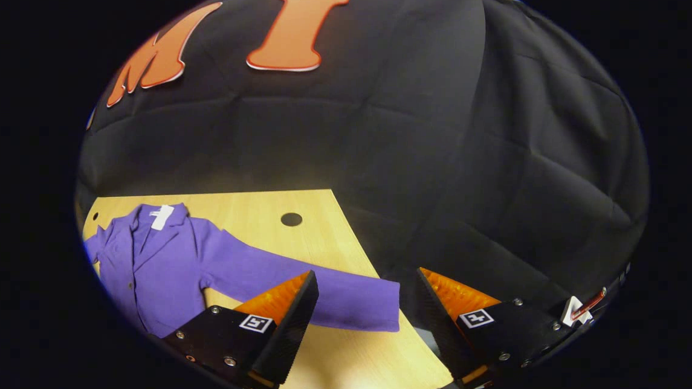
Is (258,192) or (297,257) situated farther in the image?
(258,192)

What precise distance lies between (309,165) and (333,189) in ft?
0.434

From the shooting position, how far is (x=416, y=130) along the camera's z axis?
0.514 metres

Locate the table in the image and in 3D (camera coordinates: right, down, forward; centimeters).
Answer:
[310, 237], at (-8.0, 10.8, 41.4)

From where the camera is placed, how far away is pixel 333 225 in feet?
1.532

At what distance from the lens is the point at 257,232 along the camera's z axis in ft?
1.295

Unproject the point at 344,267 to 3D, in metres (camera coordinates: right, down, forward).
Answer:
(-0.004, 0.159, 0.349)

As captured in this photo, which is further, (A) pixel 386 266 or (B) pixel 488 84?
(A) pixel 386 266

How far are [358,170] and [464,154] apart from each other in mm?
369

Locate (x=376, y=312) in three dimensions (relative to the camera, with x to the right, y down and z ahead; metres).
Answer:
(0.045, 0.216, 0.255)

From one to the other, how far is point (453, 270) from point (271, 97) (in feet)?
2.943

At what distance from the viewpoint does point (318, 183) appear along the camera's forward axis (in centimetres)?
58.2

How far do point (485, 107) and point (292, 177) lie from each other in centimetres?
65.7

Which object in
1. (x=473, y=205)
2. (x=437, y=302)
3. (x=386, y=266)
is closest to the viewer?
(x=437, y=302)

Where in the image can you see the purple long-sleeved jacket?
(153, 261)

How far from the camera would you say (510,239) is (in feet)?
1.474

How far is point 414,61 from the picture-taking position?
14.16 inches

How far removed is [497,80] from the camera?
356 mm

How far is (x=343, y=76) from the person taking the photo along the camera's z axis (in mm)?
362
